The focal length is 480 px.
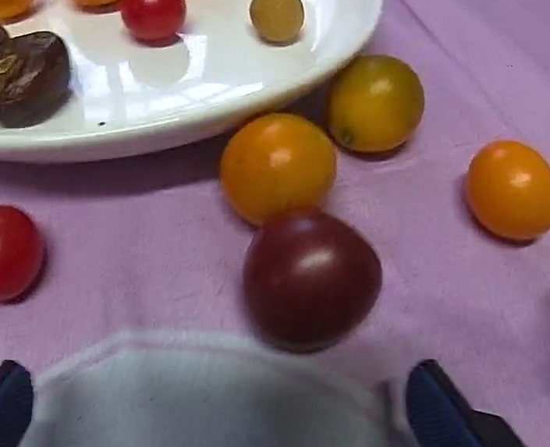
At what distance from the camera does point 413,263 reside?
160 mm

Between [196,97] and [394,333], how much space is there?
0.12 metres

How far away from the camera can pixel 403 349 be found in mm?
141

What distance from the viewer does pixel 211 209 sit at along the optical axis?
0.537 feet

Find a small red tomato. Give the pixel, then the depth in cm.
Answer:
(1, 251), 12.5 cm

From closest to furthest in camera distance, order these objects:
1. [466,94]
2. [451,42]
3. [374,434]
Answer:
[374,434] < [466,94] < [451,42]

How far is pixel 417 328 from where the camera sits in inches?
5.72

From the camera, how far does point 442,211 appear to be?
0.573 ft

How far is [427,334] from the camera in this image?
0.14 metres

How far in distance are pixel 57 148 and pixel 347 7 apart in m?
0.15

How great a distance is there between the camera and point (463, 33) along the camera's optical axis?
24.3 centimetres

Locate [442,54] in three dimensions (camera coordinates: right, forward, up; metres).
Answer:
(0.090, 0.231, 0.088)

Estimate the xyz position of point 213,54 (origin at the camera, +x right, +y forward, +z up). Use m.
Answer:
(-0.027, 0.206, 0.077)

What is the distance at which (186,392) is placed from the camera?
0.13 m

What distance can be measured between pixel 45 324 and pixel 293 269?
79mm

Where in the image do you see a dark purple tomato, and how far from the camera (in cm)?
(310, 281), 12.0 cm

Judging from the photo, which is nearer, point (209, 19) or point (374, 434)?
point (374, 434)

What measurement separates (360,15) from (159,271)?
139 mm

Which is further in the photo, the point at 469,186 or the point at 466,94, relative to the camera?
the point at 466,94
